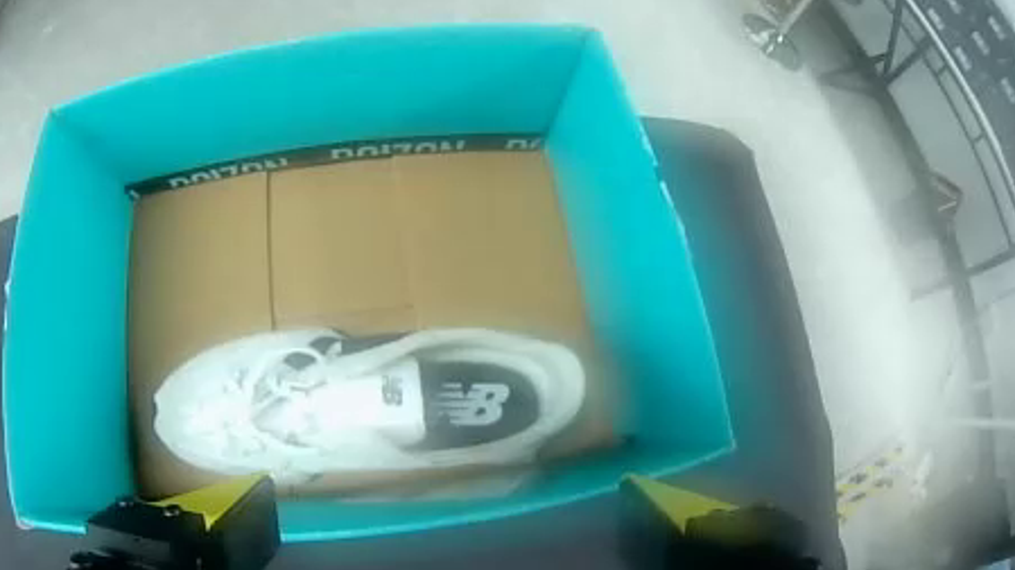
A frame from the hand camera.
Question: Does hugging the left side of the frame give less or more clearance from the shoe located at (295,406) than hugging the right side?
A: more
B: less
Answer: B

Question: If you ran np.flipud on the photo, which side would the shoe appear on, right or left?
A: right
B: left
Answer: B

